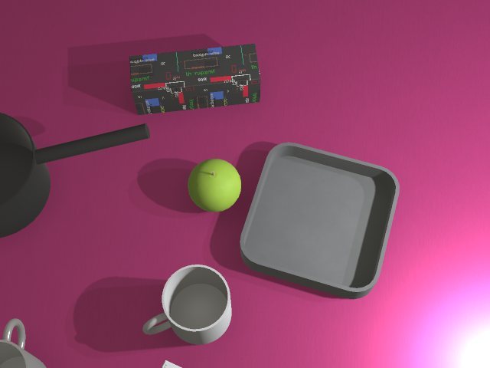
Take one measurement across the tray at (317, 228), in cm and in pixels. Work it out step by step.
Physical span ~ 20.8 cm
Edges: (301, 285), (339, 155)
Span in pixels = sqrt((339 - 301)**2 + (285 - 155)**2) = 135 px
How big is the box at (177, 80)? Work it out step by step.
Physical span ~ 20.0 cm
Edges: (131, 86), (259, 72)
Span in pixels = sqrt((259 - 131)**2 + (86 - 72)**2) = 129 px
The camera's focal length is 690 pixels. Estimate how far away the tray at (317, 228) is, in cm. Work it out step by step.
Depth = focal length * physical span / span in pixels = 690 * 20.8 / 135 = 106.3 cm
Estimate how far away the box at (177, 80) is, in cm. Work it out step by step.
Depth = focal length * physical span / span in pixels = 690 * 20.0 / 129 = 107.0 cm
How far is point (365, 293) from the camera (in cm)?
97.8
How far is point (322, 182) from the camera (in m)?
1.067
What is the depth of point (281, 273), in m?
0.981
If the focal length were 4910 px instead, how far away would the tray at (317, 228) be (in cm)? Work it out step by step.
Depth = focal length * physical span / span in pixels = 4910 * 20.8 / 135 = 756.5 cm
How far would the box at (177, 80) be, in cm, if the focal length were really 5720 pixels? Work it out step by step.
Depth = focal length * physical span / span in pixels = 5720 * 20.0 / 129 = 886.8 cm
